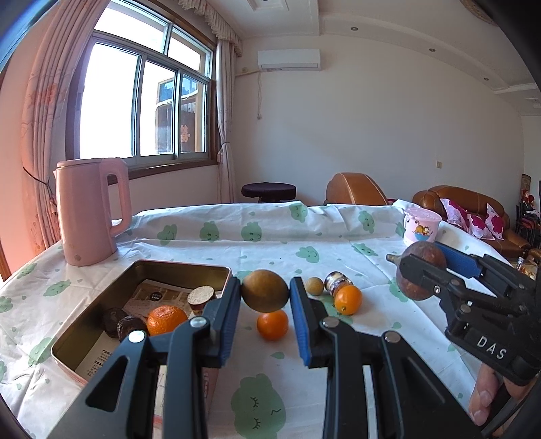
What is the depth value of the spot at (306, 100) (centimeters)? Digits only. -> 215.9
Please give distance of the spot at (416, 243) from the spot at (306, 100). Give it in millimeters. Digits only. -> 2631
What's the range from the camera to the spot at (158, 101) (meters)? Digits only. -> 1.359
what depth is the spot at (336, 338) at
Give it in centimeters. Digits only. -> 6.8
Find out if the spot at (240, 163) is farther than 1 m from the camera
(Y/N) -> Y
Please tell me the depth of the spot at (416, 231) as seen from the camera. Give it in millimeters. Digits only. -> 388
